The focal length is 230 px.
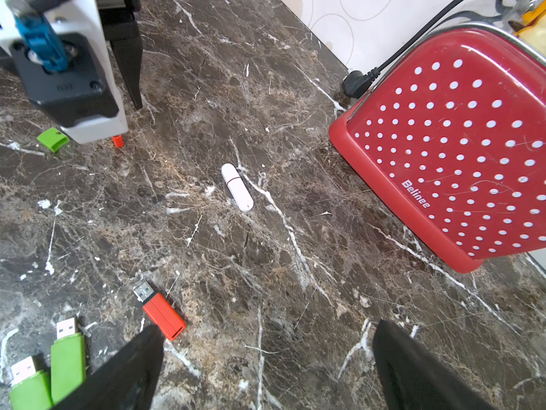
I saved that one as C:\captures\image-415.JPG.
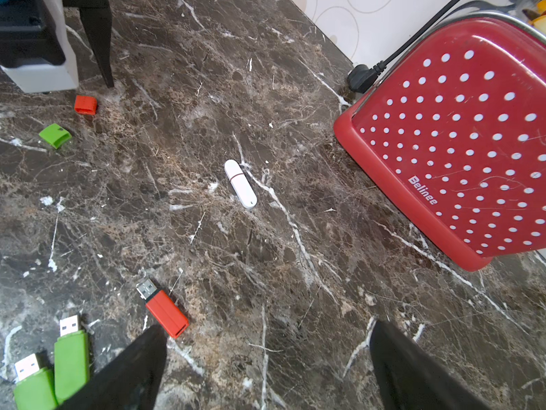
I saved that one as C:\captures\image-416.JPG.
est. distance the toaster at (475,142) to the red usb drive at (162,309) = 33 cm
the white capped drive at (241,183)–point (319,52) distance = 30 cm
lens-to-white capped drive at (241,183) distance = 26 cm
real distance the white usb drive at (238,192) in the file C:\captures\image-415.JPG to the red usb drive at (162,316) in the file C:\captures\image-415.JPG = 14 cm
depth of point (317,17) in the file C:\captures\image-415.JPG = 47 cm
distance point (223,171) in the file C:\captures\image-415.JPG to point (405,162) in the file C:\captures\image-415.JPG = 22 cm
